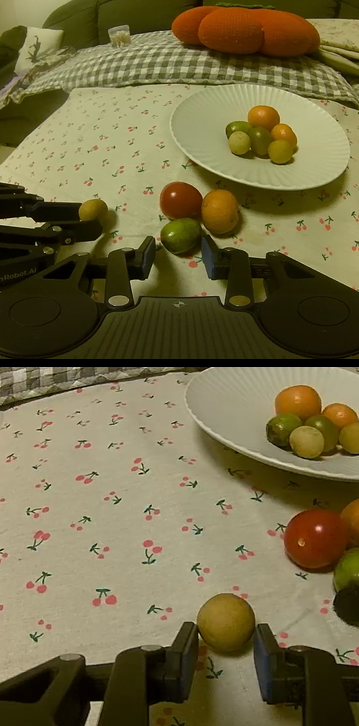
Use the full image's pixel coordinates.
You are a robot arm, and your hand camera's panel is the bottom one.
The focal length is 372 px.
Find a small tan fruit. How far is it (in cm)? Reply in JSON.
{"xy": [225, 629], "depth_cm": 15.3}
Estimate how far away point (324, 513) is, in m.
0.206
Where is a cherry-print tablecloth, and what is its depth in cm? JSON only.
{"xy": [42, 519], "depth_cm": 23.0}
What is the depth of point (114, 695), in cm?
7.6
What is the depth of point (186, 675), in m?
0.111
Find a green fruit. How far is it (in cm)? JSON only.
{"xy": [357, 569], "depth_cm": 18.9}
